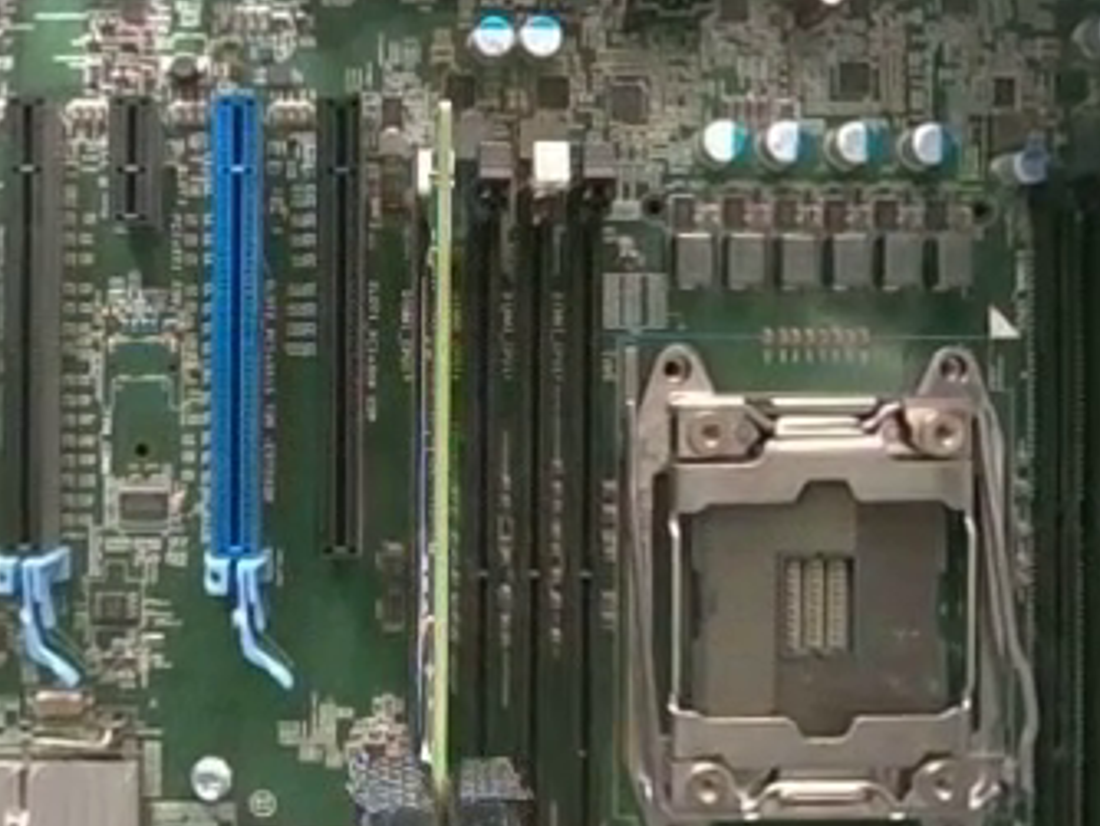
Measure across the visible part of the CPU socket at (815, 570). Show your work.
Real span ≈ 8.4 cm
Endpoints: (815, 396), (815, 821)
Span in the image = 821 - 396 = 425 px
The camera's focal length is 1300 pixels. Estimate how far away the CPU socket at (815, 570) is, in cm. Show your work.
Distance from the camera = focal length × real span / span in the image = 1300 × 8.4 / 425 = 25.7 cm
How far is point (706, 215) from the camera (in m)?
0.263
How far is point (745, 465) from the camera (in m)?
0.255
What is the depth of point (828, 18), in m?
0.259
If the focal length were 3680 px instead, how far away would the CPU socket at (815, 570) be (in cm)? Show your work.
Distance from the camera = focal length × real span / span in the image = 3680 × 8.4 / 425 = 72.7 cm
